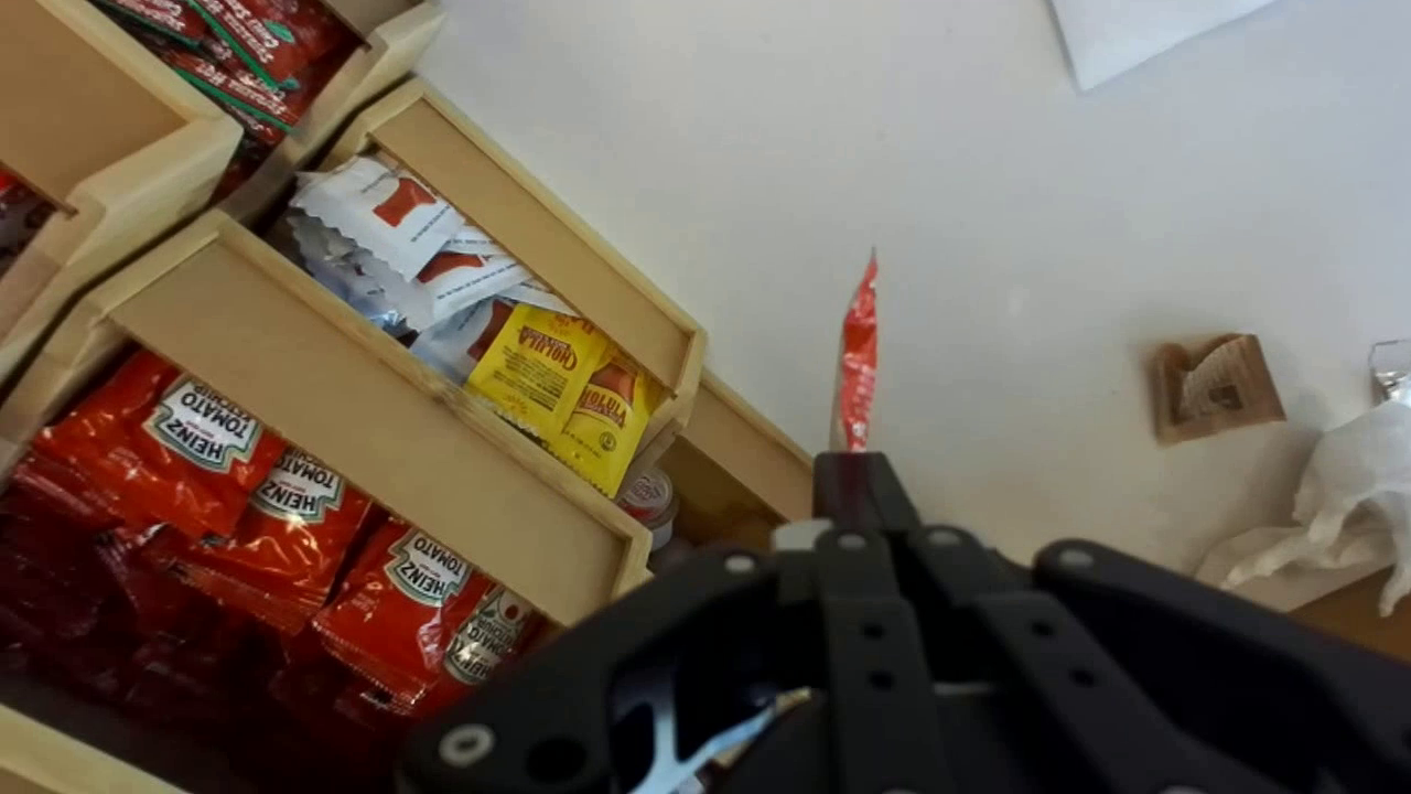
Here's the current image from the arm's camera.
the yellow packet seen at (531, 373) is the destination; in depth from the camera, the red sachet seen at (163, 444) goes farther
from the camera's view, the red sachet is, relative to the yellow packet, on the left.
